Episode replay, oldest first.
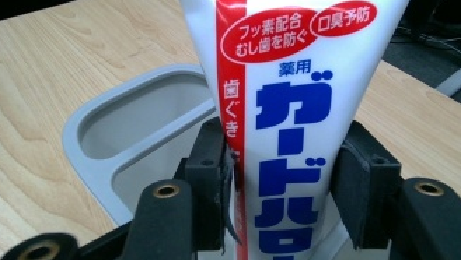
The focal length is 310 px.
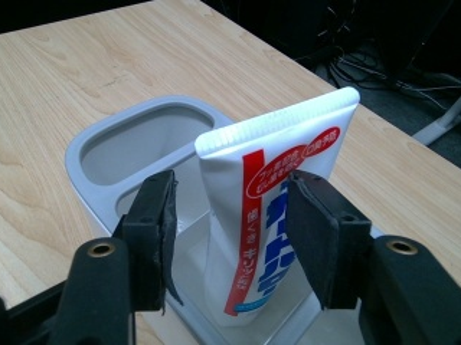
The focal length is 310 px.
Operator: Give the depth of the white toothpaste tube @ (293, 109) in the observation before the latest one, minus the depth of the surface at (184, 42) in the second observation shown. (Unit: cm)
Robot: -34
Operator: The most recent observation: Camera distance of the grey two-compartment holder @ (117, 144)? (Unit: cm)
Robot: 15
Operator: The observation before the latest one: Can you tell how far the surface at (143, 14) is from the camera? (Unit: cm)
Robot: 41
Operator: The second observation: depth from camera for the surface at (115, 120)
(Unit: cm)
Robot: 14
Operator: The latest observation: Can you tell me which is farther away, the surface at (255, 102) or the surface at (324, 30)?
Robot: surface at (324, 30)
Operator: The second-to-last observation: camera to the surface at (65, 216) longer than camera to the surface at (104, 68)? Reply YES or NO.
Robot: NO.
